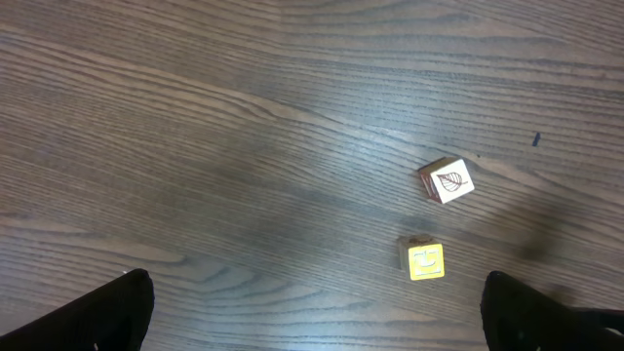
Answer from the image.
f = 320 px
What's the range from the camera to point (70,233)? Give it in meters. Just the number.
0.296
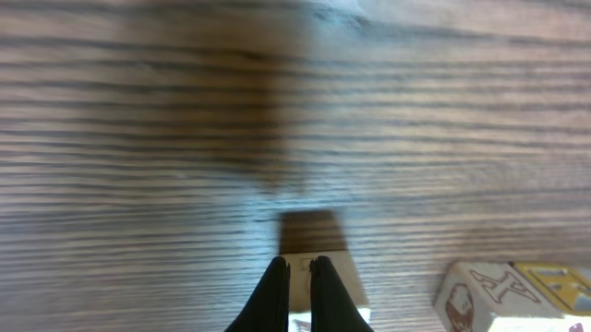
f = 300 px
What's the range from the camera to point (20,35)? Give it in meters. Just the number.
0.086
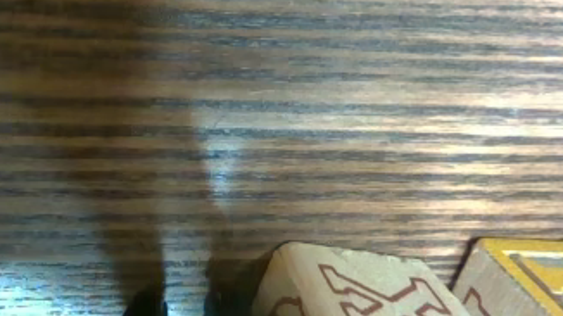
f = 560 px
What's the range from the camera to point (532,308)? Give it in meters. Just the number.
0.095
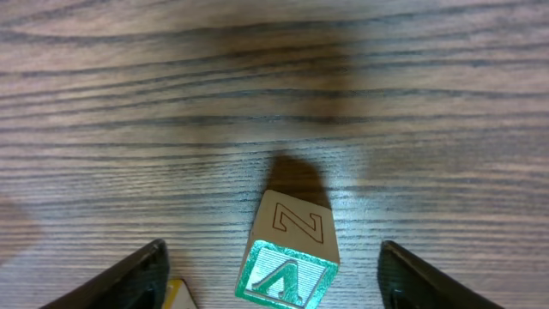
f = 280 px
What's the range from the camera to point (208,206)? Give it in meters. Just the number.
0.123
